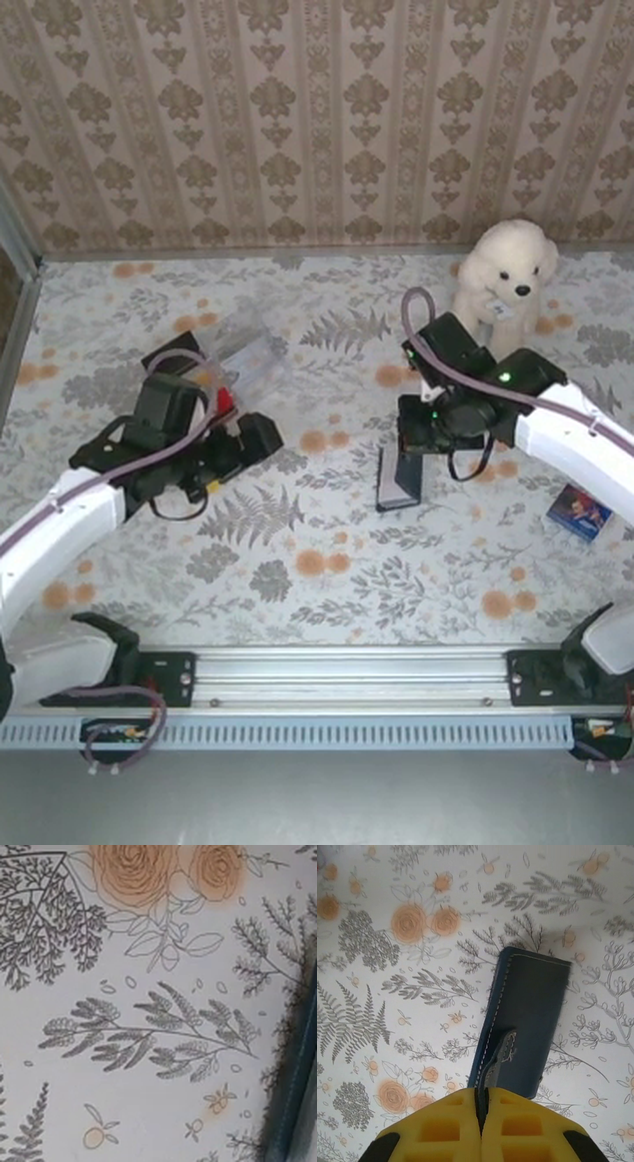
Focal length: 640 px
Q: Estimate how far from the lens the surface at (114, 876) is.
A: 222mm
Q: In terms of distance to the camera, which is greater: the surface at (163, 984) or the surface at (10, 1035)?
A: the surface at (163, 984)
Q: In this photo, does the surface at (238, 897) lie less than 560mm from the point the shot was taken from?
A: yep
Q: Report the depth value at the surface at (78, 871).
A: 212mm
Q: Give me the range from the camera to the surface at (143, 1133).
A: 244mm
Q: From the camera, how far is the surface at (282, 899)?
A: 282mm
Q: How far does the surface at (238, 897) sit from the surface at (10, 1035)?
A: 115mm
